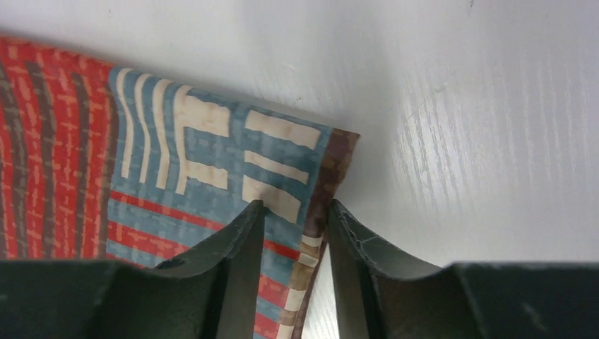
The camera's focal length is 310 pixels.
**Question:** Can you tell how far pixel [273, 131] is from the camera? Measure in mm. No need to be exact.
**Answer:** 133mm

**Question:** what is distance of pixel [87, 49] to the camera
Measure in mm. No need to be exact.
**Answer:** 159mm

**Question:** How far is pixel [97, 60] from me, looking through this camera? Measure in mm. No need to be exact.
**Answer:** 153mm

**Question:** Report the depth value at pixel [342, 82]. Measure in mm. No need to be exact.
**Answer:** 137mm

**Question:** Which is closer to the camera if you compare pixel [488, 251] and pixel [583, 141]?
**Answer:** Pixel [583, 141]

**Question:** What's the camera depth reading for pixel [557, 180]? Measure in mm. No need to be exact.
**Answer:** 129mm

